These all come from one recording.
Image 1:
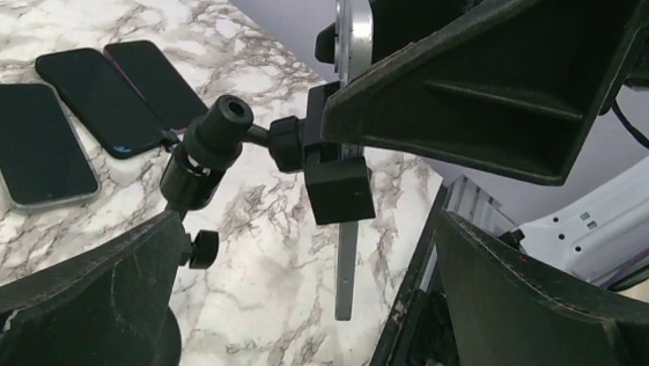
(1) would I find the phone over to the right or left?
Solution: Left.
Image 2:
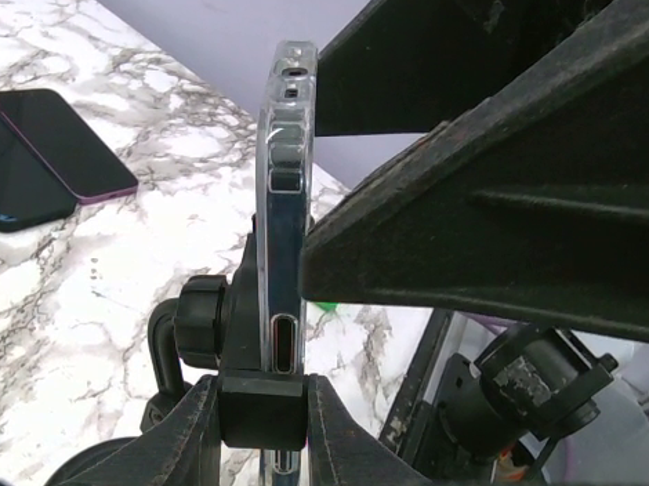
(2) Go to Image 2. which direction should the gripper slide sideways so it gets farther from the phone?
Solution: Right.
